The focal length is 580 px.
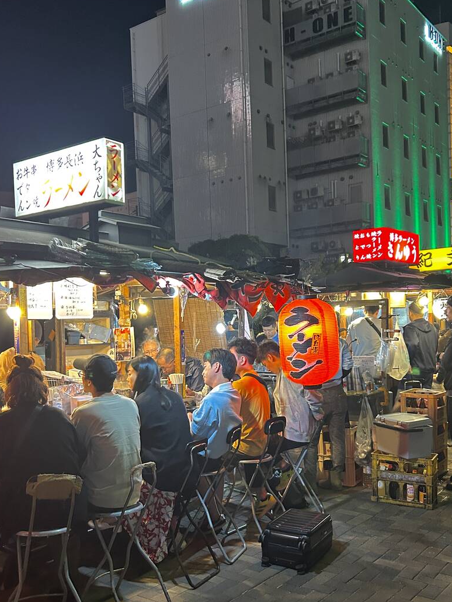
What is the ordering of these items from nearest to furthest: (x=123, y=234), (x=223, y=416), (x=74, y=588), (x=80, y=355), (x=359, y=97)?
(x=74, y=588), (x=223, y=416), (x=80, y=355), (x=123, y=234), (x=359, y=97)

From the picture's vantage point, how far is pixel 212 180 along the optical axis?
31481 millimetres

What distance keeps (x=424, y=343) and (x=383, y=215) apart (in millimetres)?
24199

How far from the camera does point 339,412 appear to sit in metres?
7.59

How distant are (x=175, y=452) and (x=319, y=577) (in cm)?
166

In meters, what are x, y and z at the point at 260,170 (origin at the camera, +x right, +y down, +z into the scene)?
(1.79, -6.85, 30.92)

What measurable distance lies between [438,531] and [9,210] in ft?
56.2

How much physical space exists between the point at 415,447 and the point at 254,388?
6.79 feet

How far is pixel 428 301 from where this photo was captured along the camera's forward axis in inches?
697

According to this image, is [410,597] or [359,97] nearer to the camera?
[410,597]

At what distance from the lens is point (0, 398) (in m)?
5.28

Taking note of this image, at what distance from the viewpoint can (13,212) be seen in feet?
67.9

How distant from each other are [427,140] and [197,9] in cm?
1653

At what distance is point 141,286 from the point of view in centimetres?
995

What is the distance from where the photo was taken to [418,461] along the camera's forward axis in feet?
22.0

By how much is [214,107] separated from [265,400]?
90.6 feet

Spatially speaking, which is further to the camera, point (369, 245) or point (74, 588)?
point (369, 245)

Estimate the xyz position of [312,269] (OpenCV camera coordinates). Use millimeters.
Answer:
(3628, -1296, 24508)

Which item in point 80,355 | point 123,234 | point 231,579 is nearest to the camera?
point 231,579

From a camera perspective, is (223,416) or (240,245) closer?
(223,416)

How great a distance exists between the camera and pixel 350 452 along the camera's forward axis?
7667 mm

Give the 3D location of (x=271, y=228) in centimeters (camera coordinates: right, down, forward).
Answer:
(250, -392, 3195)

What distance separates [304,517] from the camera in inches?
214
